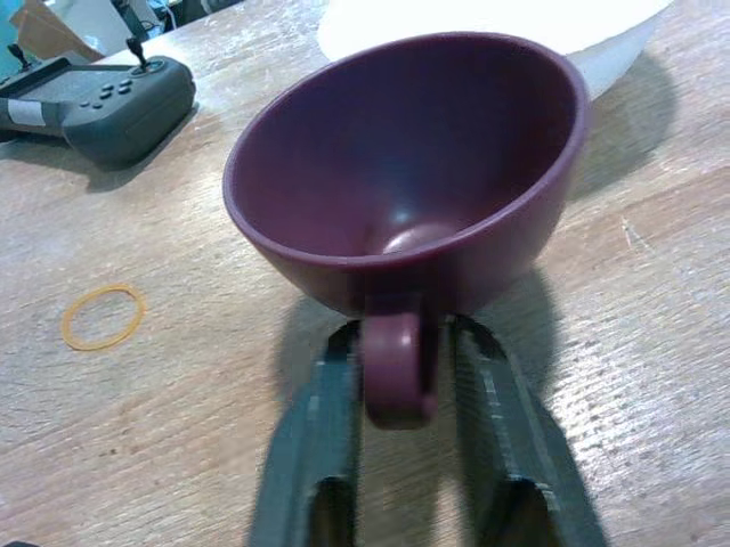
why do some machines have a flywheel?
A flywheel stores rotational energy and helps smooth out changes in speed.

Let me check the distance from the maroon cup near (406, 170) to point (538, 236).
around 7.6 centimetres

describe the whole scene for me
A gripper is holding a purple cup by its handle over a light wood-grain table. A thin yellow-orange ring lies on the table to the left, and a dark handheld controller with joysticks sits at the upper left. Part of a white, rounded object is visible behind the cup.

Camera-to-point (538, 236) range?
around 9.7 centimetres

What depth does the camera see the maroon cup near (406, 170) at?
around 16.3 centimetres

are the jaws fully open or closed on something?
Closed on a handle

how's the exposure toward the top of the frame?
Bright, partly blown out

